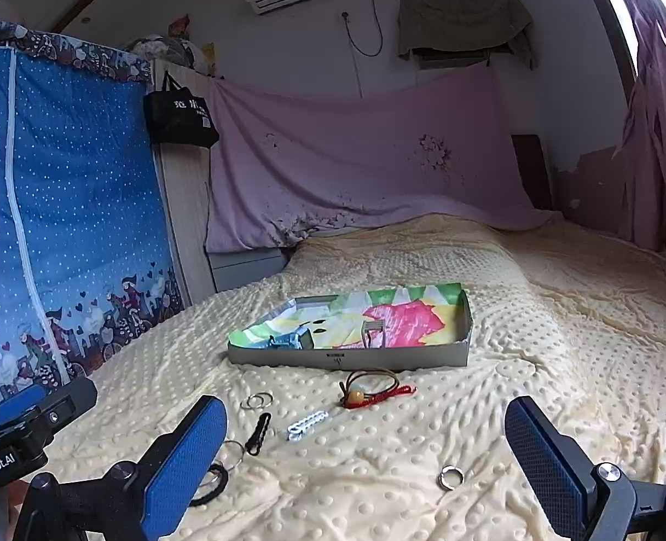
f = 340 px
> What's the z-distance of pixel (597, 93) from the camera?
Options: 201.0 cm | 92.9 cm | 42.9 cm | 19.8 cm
92.9 cm
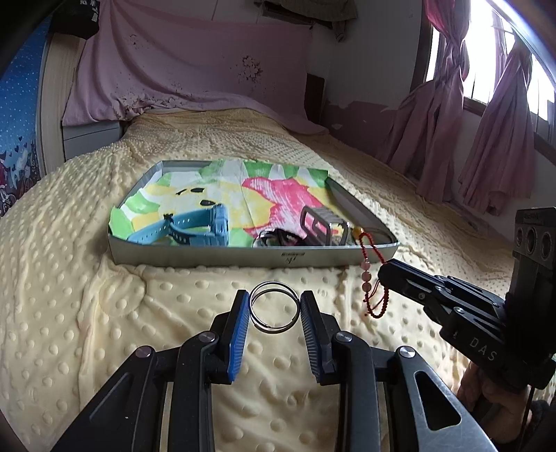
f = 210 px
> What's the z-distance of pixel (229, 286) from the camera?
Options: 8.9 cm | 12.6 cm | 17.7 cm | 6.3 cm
17.7 cm
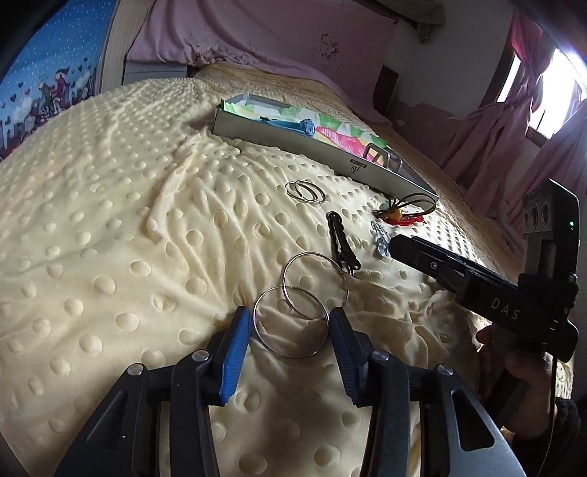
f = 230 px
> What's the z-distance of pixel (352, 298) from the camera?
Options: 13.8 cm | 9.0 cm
13.8 cm
